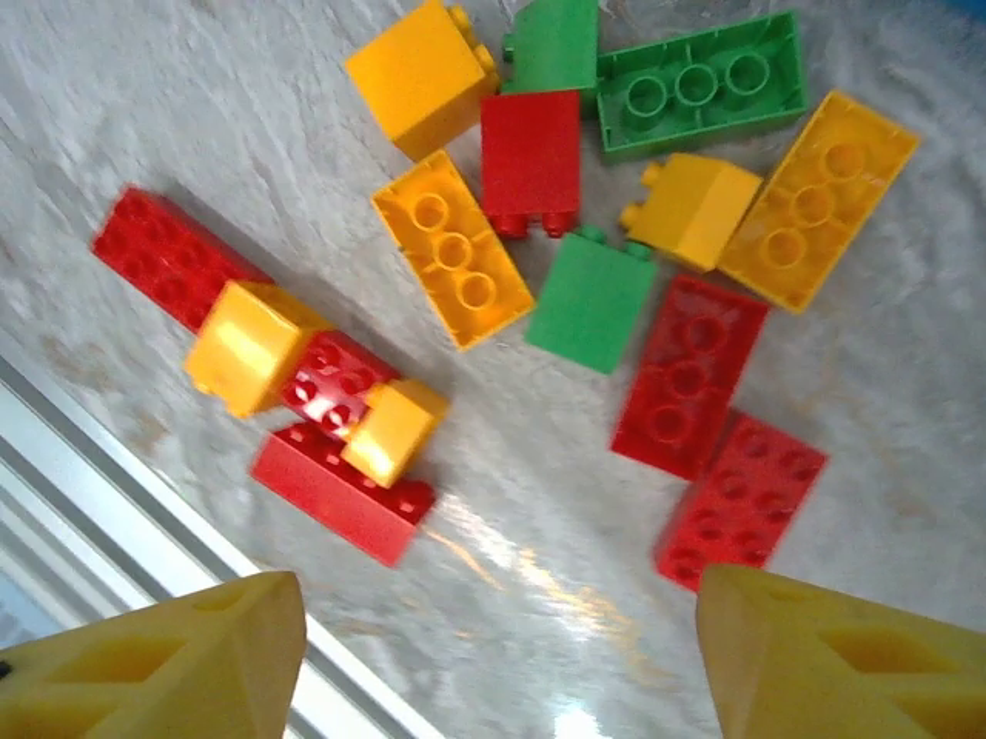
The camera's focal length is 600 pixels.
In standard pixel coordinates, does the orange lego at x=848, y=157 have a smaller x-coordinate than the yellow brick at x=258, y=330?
no

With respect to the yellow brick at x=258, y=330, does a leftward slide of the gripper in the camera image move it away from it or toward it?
toward it

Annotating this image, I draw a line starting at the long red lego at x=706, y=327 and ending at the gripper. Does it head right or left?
left

